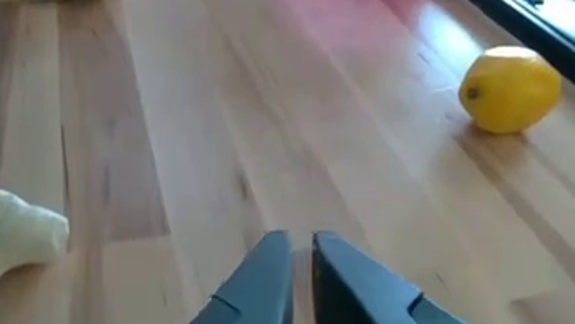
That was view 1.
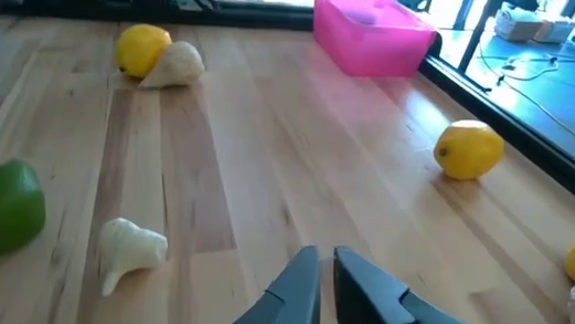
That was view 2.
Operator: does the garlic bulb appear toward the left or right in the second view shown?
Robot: left
